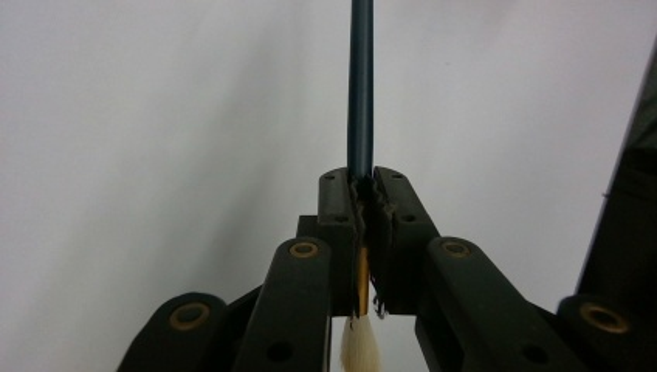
How far away from the viewer does the brush at pixel (x=360, y=86) sit? No need to be exact. Reply in plain English. 10 cm from the camera.
Estimate depth: point (x=82, y=273). No need to be exact. Reply in plain English. About 19 cm from the camera.
Which is closer: point (x=141, y=316), point (x=403, y=30)? Reply in plain English. Point (x=141, y=316), it seems.
Need the closer of point (x=592, y=273) and point (x=48, y=206) to the camera. Reply in plain English. Looks like point (x=48, y=206).
